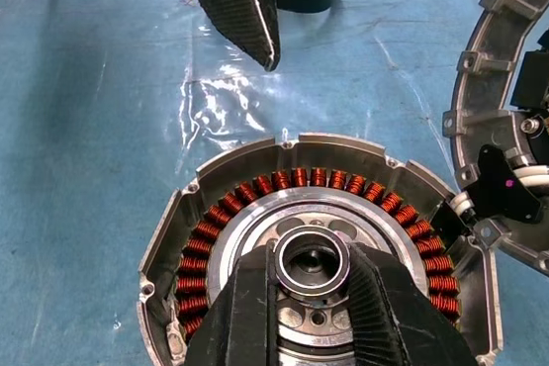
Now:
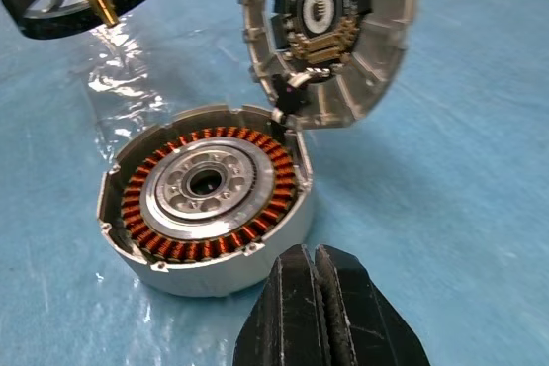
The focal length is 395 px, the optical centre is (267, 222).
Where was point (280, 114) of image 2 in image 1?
[468, 205]
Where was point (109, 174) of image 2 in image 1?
[181, 194]
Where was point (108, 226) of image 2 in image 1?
[150, 287]
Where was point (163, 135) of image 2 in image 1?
[275, 154]
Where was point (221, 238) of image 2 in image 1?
out of view
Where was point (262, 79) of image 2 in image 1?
[459, 137]
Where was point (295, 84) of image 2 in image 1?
[526, 180]
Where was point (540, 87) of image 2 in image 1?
out of view
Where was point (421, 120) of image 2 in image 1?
out of view
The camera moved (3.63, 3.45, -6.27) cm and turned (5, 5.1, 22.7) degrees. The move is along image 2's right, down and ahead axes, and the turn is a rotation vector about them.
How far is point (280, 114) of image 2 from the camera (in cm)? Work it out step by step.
Same point in image 1: (468, 205)
Lens distortion: small
Corrected for the turn = (468, 205) rotated by (-5, -5.1, -22.7) degrees = (411, 173)
Disparity in x = 411 − 280 = 131 px
Pixels from centre = 411 − 267 = 144 px
Depth = (focal length × move right − pixels from centre × move ahead) ÷ disparity = (395 × 3.63 − 144 × (-6.27)) ÷ 131 = (1433.85 − (-902.88)) ÷ 131 = 2336.73 ÷ 131 = 17.8 cm
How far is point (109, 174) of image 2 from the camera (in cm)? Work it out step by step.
Same point in image 1: (181, 194)
Lens distortion: small
Corrected for the turn = (181, 194) rotated by (-5, -5.1, -22.7) degrees = (147, 271)
Disparity in y = 271 − 174 = 97 px
Pixels from centre = 271 − 222 = 49 px
Depth = (focal length × move down − pixels from centre × move ahead) ÷ disparity = (395 × 3.45 − 49 × (-6.27)) ÷ 97 = (1362.75 − (-307.23)) ÷ 97 = 1669.98 ÷ 97 = 17.2 cm
